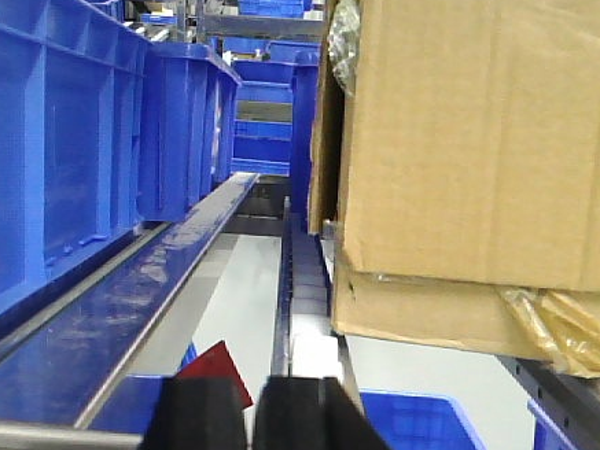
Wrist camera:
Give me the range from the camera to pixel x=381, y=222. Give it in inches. 13 in.
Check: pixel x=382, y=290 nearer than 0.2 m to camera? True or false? False.
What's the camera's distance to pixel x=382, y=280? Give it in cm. 33 cm.
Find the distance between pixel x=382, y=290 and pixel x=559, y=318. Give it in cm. 8 cm.
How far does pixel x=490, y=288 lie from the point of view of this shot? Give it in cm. 33 cm.
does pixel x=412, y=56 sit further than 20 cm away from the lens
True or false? True.
